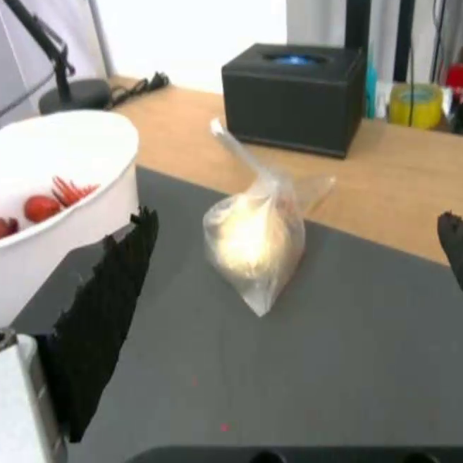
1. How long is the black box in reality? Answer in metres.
0.223 meters
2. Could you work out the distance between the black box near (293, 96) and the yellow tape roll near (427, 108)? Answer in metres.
0.478 meters
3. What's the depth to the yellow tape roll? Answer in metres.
0.829 meters
